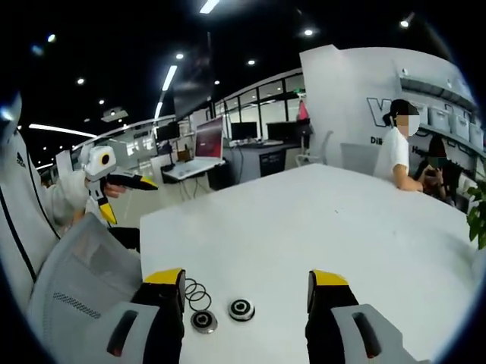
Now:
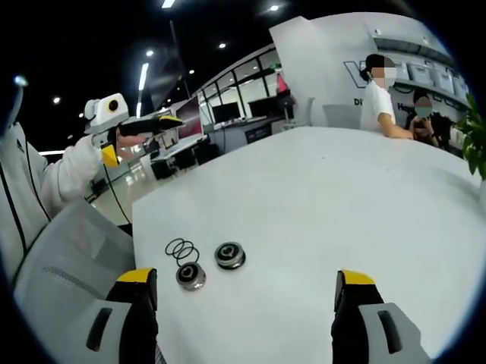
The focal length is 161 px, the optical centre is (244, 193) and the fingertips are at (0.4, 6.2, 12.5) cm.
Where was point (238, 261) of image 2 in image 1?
[249, 315]
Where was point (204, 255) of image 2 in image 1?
[216, 303]
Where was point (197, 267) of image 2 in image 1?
[211, 316]
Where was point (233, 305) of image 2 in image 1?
[241, 351]
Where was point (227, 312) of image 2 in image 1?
[235, 357]
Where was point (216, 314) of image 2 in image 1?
[225, 357]
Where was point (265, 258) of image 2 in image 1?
[271, 313]
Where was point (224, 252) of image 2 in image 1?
[237, 307]
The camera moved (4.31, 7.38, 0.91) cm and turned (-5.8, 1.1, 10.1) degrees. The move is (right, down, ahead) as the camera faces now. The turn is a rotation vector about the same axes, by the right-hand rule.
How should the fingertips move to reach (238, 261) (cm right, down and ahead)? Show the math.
In image 1: (249, 315)
Lens distortion: too large to triangulate
Depth ≈ 20.5 cm
Right of the camera ≈ -0.8 cm
Down from the camera ≈ 9.2 cm
From the fingertips = (right, down, depth) − fingertips = (-0.8, 9.2, 20.5) − (0.4, 6.2, 12.5) = (-1.2, 3.0, 8.0) cm
Is that point where the fingertips would close? no
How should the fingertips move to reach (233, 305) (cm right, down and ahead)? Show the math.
In image 1: (241, 351)
Lens distortion: too large to triangulate
Depth ≈ 15.8 cm
Right of the camera ≈ -1.4 cm
Down from the camera ≈ 13.3 cm
From the fingertips = (right, down, depth) − fingertips = (-1.4, 13.3, 15.8) − (0.4, 6.2, 12.5) = (-1.8, 7.1, 3.3) cm
Is that point where the fingertips would close? no
